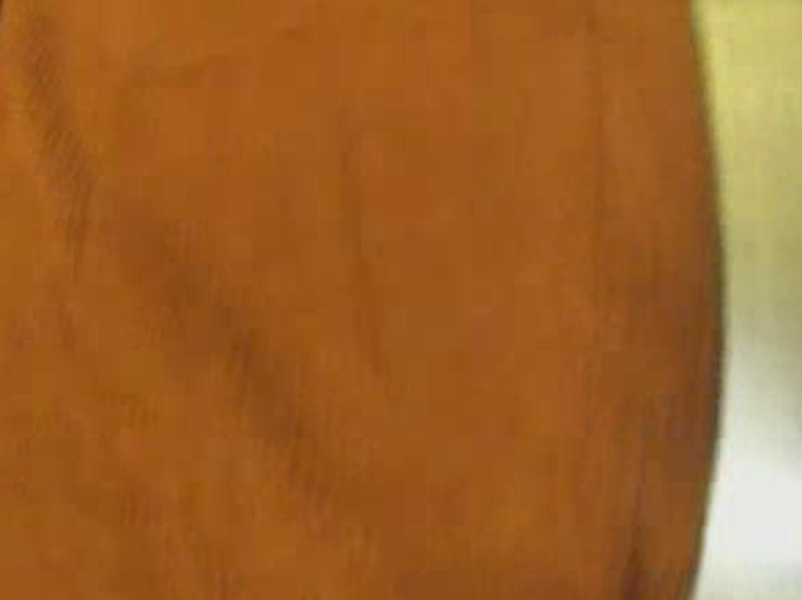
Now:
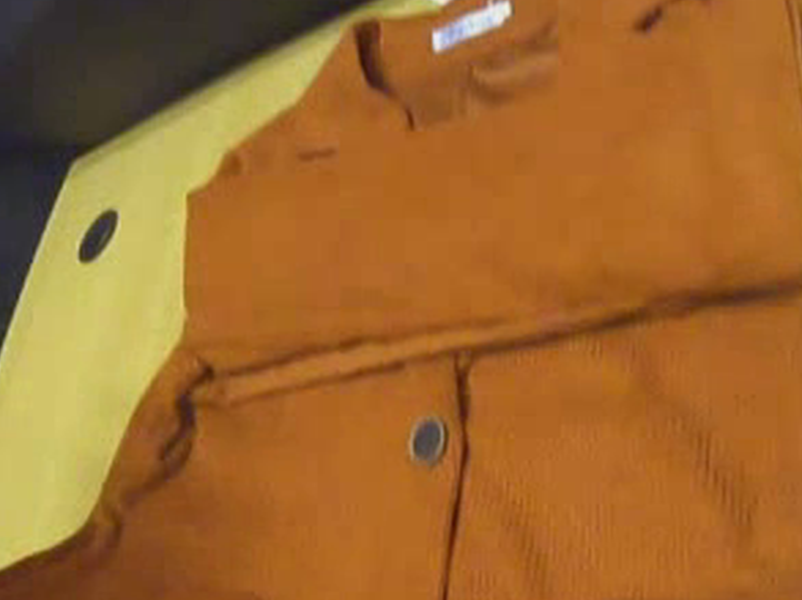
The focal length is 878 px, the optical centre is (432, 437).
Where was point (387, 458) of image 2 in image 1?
out of view
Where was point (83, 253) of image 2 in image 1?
out of view
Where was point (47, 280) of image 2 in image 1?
out of view
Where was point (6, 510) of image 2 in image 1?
out of view
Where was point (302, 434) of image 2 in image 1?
out of view
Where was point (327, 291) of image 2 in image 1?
out of view
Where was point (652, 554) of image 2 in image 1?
out of view
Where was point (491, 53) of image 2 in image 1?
out of view
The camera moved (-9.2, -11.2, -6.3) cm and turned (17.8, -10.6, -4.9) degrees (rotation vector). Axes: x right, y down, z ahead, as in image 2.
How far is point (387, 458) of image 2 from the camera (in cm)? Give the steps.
In image 1: out of view, so can't triangulate
Depth by eye ≈ 38.2 cm
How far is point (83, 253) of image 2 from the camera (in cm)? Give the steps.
In image 1: out of view, so can't triangulate
Depth by eye ≈ 70.3 cm
